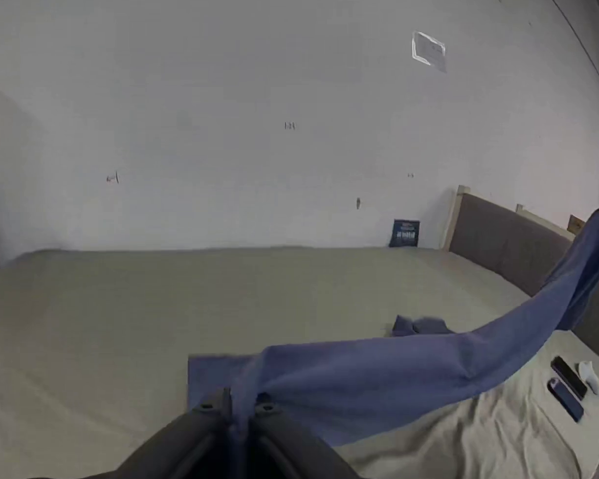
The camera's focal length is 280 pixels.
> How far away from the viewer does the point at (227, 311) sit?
~606 millimeters
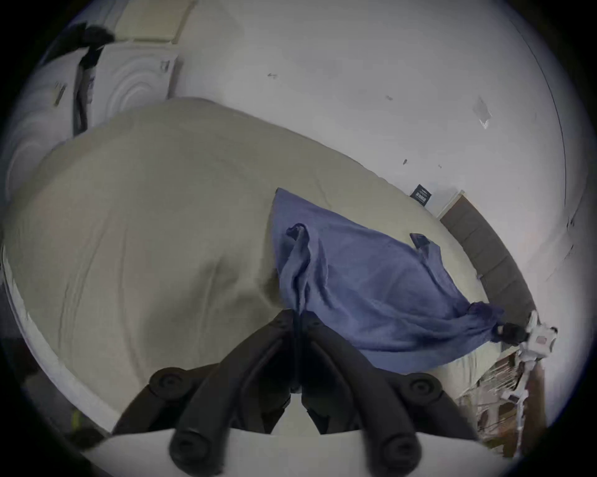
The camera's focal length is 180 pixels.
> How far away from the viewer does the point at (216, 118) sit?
~539 millimeters
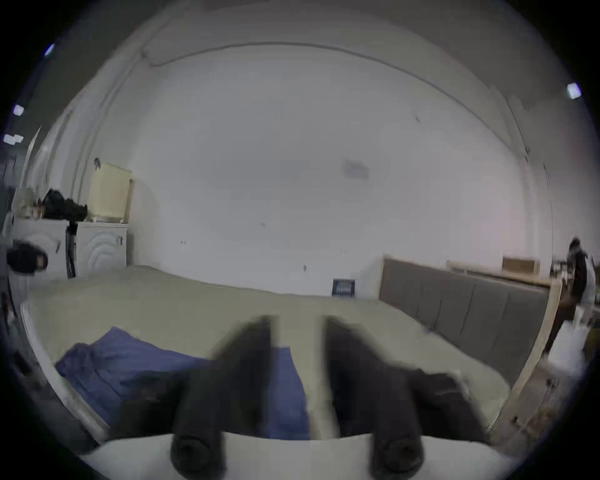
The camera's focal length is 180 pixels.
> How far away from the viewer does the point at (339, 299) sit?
~1205 millimeters
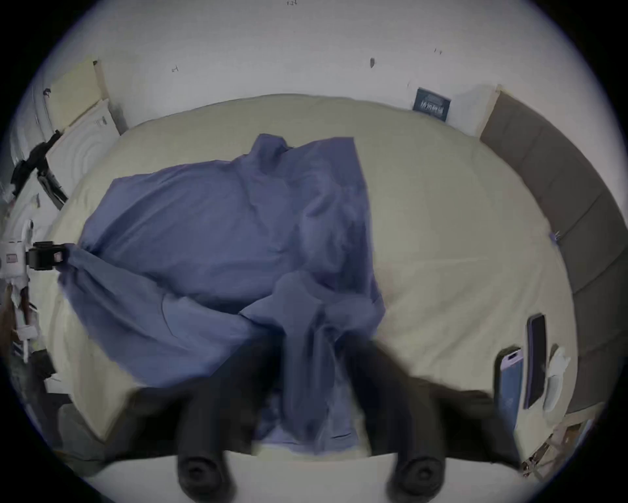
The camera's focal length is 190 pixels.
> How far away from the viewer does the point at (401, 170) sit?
~290 millimeters
